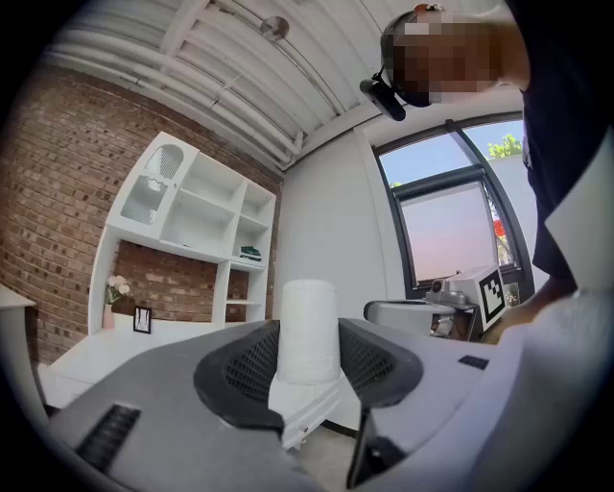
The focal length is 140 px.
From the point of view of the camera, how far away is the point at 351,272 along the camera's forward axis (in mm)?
1004

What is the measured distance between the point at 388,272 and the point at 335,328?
88.2 cm

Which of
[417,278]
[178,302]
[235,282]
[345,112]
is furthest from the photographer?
[345,112]

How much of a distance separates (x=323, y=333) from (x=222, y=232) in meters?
1.217

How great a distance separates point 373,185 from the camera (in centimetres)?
106.3

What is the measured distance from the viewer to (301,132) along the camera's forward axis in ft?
5.498

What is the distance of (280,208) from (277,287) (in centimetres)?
99.8

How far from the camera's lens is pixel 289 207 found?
1704 mm

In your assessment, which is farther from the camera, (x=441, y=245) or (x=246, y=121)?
(x=246, y=121)

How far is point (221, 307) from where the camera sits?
79.2 centimetres

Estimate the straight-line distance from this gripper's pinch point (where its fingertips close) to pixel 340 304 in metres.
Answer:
0.975

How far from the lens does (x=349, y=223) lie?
112.8 cm

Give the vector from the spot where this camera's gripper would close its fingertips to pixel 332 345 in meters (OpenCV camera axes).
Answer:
(0.009, 0.017, -0.021)

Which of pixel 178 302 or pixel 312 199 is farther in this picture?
pixel 312 199

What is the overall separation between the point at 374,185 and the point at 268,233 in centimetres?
95.2

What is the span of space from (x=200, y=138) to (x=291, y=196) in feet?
4.017

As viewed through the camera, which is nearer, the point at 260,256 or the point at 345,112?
the point at 260,256

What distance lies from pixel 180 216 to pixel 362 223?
4.455ft

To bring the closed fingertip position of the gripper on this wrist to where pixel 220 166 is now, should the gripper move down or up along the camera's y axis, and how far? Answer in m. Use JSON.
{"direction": "up", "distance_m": 0.657}

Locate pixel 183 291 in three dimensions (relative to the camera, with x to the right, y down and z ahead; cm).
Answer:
(-90.1, 33.6, 83.1)

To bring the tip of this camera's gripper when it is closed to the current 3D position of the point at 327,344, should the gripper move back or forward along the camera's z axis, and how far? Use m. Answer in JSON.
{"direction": "back", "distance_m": 0.023}

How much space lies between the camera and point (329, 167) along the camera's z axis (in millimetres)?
1480

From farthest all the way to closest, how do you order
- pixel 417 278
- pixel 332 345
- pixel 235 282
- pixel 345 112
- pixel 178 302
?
1. pixel 345 112
2. pixel 235 282
3. pixel 417 278
4. pixel 178 302
5. pixel 332 345

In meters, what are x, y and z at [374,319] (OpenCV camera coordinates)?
(0.077, 0.086, 0.149)

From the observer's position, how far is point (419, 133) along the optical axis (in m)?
1.199

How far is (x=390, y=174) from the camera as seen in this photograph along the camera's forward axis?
4.434 ft

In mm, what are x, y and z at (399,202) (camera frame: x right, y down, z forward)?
(834, -394, 1172)
